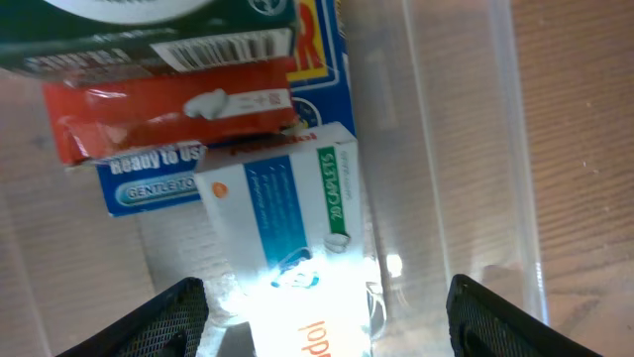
Operator: Which of the two, the spot near (169, 119) or the container near (466, 149), is further from the camera? Use a full sentence.
Robot: Checking the spot near (169, 119) against the container near (466, 149), the farther from the camera turns out to be the container.
Operator: For this image, determine the depth of the white caplet box near (288, 228). Answer in centimetres. Use a full sentence.
Robot: The depth of the white caplet box near (288, 228) is 10.2 centimetres.
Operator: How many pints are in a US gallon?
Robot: Eight pints
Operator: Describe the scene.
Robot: A robot's wrist or hand-held gripper is looking down into a clear plastic bin on a wooden surface. Several small boxes are gathered inside, including a white one marked as caplets and others in red, green and blue. Two dark gripper tips show at the bottom of the view.
Operator: Would you say the spot near (327, 69) lies more than 9 centimetres from where the camera is? (Y/N)
Robot: Y
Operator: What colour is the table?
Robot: The table is brown.
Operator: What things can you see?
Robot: I can see a clear bin, a white caplet box, some red, green and blue packaging, two dark gripper tips and a wooden surface.
Operator: Given the spot at pixel (100, 62) and the spot at pixel (417, 333), return the one closer to the camera. Use a full sentence.
Robot: Weighing the spot at pixel (100, 62) against the spot at pixel (417, 333) for camera distance, the nearer is the spot at pixel (100, 62).
